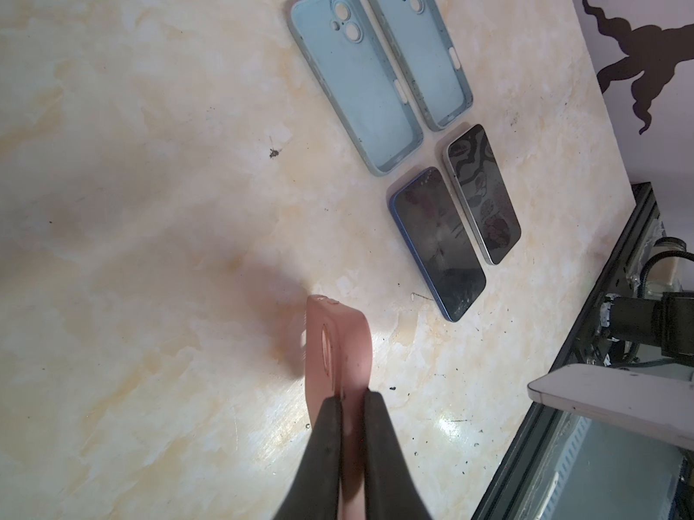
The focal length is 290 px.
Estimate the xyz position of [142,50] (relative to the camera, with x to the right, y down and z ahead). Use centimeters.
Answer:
(-13.5, -13.0, 18.9)

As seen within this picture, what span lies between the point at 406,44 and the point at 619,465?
0.690 meters

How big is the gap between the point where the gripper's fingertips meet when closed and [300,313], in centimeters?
14.8

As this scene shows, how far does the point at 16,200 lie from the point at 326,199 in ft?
0.624

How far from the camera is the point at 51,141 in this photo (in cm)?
16.9

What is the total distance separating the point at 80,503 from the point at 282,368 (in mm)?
131

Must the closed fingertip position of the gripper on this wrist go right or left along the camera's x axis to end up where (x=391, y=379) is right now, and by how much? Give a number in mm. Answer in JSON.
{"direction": "right", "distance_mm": 42}

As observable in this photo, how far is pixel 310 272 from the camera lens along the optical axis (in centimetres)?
24.4

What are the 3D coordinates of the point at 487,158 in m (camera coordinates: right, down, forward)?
(0.166, -0.112, 0.338)

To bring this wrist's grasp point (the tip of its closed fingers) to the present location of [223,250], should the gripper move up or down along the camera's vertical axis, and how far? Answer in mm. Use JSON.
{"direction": "up", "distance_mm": 54}

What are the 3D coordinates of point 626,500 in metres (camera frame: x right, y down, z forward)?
(0.473, 0.382, 0.506)

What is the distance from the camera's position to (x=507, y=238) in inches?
14.04

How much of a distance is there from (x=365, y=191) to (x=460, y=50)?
0.708 ft

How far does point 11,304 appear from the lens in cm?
16.2

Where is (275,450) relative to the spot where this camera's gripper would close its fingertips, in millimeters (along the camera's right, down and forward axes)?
(-55, 90, 133)

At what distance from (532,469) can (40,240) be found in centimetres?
53.6

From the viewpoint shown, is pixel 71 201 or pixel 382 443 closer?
pixel 382 443

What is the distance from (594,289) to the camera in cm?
47.3

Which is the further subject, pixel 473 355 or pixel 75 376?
pixel 473 355

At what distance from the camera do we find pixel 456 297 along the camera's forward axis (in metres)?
0.314

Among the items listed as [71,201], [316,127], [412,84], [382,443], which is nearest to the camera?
[382,443]

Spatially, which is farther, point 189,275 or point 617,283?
point 617,283

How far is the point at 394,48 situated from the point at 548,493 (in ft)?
1.754

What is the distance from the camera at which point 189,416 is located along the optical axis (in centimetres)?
20.2

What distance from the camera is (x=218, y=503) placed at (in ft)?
0.692

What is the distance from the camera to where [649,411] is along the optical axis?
0.155 m

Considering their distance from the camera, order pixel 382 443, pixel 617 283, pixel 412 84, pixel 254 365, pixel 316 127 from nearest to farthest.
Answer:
pixel 382 443 → pixel 254 365 → pixel 316 127 → pixel 412 84 → pixel 617 283
